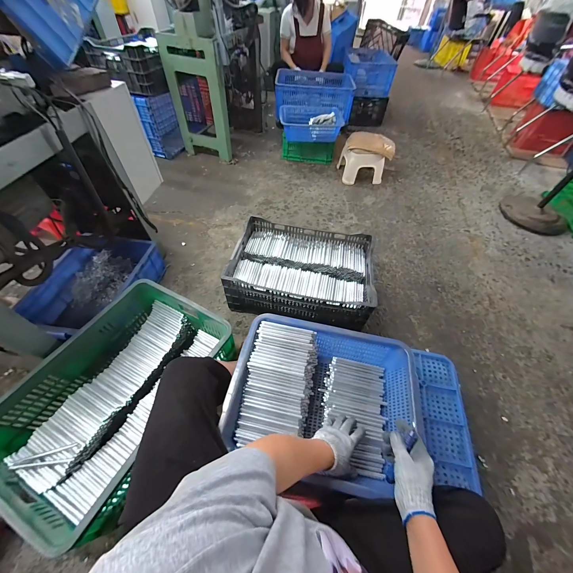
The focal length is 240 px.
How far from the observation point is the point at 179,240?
1397 mm

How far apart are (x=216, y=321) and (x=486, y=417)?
42.31 inches

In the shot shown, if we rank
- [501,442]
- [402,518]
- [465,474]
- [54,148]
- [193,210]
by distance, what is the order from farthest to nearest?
[193,210] > [501,442] > [54,148] > [465,474] > [402,518]

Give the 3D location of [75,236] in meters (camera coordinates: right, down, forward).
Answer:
(-0.895, -0.213, 1.031)

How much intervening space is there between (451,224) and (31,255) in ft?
6.96

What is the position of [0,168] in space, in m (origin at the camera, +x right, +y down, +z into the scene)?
(-0.666, -0.274, 0.564)

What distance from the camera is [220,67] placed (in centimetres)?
151.7

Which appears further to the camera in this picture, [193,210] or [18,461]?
[193,210]

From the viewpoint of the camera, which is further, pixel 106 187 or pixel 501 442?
pixel 106 187

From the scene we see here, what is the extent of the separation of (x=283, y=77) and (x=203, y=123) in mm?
830

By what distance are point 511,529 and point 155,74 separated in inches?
111.59

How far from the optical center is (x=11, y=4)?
1.894ft

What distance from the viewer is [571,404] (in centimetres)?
97.6

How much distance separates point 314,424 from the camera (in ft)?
2.12

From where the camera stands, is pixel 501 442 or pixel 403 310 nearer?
pixel 501 442

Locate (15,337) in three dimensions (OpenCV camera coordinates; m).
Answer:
(-0.741, 0.138, 0.663)

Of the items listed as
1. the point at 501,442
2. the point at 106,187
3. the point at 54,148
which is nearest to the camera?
the point at 54,148

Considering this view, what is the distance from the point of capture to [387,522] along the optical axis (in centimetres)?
42.1

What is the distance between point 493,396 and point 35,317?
1.90 metres

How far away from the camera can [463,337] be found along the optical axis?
1117 mm

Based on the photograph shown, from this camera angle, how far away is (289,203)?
5.511 ft

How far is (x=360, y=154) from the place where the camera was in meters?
1.73

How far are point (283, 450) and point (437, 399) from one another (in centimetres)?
58.8
